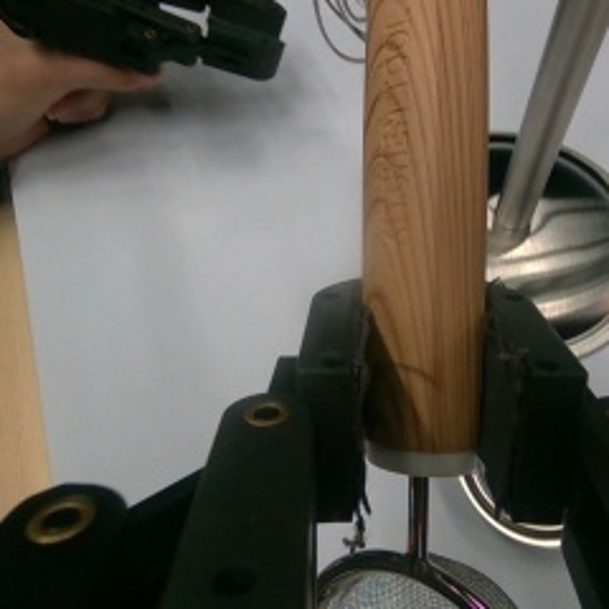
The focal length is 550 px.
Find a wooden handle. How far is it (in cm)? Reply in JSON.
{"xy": [425, 148], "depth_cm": 9.3}
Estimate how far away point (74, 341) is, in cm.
27.4
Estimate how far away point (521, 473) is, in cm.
7.8
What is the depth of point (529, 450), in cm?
7.7
